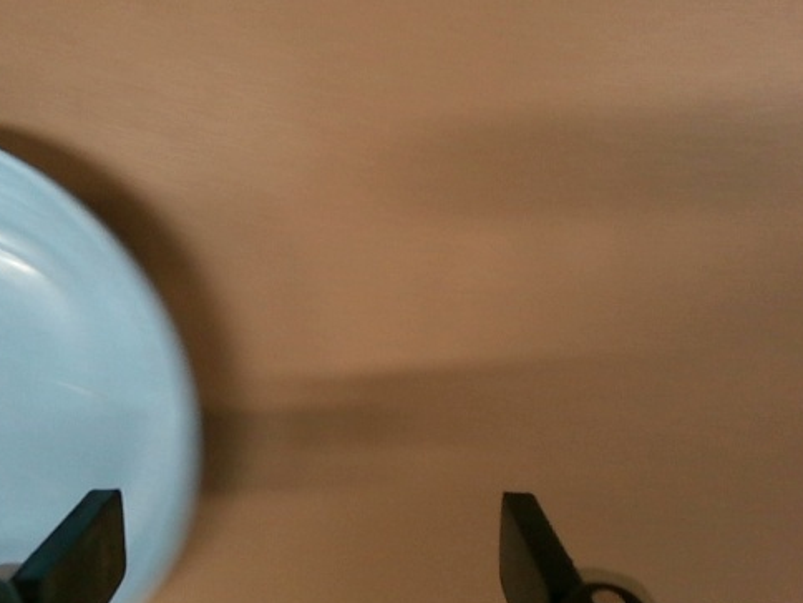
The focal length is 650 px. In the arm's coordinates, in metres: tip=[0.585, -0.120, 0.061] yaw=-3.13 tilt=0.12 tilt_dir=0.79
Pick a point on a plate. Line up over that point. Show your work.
Plate: pixel (2, 361)
Going straight down, the gripper lands at: (339, 427)
Offset right in the picture ≈ -0.123 m
Offset up in the picture ≈ 0.024 m
Picture right, in the arm's axes = (cos(yaw), sin(yaw)) = (cos(-3.13), sin(-3.13)) = (-1.000, -0.012)
Picture up, in the arm's axes = (-sin(yaw), cos(yaw)) = (0.012, -1.000)
Move = offset right · picture right + offset up · picture up = -0.123 · (-1.000, -0.012) + 0.024 · (0.012, -1.000) = (0.123, -0.023) m
Target = tip + move = (0.585, -0.120) + (0.123, -0.023) = (0.708, -0.143) m
Length of the move = √(0.123² + (-0.023)²) = 0.125 m
Lined up before moving (within 0.02 m)? 0.125 ≥ 0.02, so no
